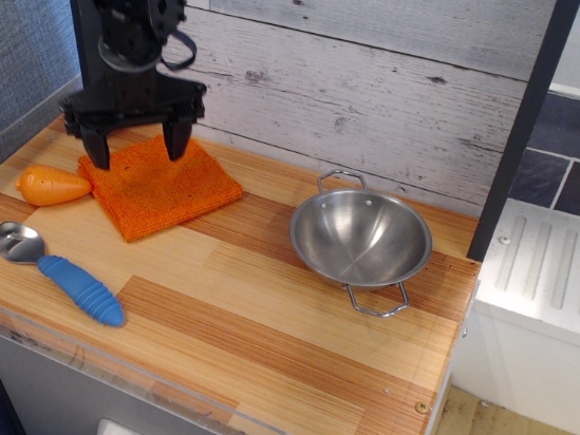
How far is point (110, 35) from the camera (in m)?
0.39
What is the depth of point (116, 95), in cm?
42.9
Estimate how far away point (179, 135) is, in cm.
47.5
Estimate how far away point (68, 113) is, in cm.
44.2
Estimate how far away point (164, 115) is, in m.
0.47
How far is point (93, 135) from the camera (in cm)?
45.0
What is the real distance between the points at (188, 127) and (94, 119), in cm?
6.7
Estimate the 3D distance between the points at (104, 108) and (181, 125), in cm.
5.7
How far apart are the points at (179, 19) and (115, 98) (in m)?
0.07
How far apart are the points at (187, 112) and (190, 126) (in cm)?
1.1
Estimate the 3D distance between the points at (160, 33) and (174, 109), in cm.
8.6
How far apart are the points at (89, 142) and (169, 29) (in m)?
0.10
